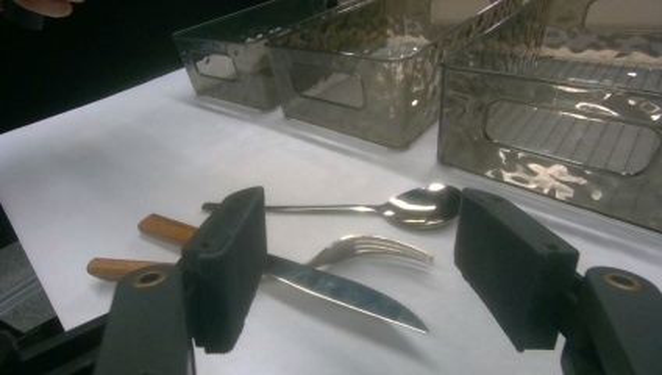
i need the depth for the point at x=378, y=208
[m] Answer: 0.229 m
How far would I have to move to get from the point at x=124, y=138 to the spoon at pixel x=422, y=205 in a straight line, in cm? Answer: 33.9 cm
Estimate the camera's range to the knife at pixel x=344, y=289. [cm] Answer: 16.7 cm
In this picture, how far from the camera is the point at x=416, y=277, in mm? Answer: 186 mm
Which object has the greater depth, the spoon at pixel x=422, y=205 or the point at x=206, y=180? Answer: the point at x=206, y=180
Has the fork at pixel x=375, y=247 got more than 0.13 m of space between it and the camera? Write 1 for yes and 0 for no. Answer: 1
